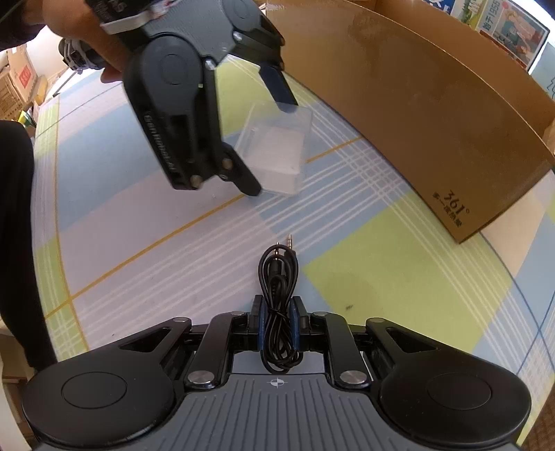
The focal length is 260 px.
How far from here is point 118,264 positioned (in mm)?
176

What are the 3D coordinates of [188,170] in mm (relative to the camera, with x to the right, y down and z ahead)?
(-50, -36, 132)

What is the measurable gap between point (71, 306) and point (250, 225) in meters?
0.171

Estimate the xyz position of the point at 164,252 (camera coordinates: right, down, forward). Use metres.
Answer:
(-0.088, 0.013, 0.183)

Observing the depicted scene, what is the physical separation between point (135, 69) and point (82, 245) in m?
0.168

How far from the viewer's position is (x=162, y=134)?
11.0 centimetres

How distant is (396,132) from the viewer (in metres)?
0.195

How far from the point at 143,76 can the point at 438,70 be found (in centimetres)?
17.8

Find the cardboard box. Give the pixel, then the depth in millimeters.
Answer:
(434,115), 150 millimeters

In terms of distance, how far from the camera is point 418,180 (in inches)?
7.99

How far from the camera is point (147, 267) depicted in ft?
0.580

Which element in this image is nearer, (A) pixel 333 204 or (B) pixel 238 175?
(B) pixel 238 175

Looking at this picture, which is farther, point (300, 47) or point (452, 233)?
point (300, 47)

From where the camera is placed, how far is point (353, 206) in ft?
0.677

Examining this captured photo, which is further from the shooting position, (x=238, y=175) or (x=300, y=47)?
(x=300, y=47)

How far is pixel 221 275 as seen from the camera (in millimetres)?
178

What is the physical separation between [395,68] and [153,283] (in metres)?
0.249

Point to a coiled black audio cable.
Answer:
(279, 278)

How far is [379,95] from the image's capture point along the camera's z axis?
0.611ft
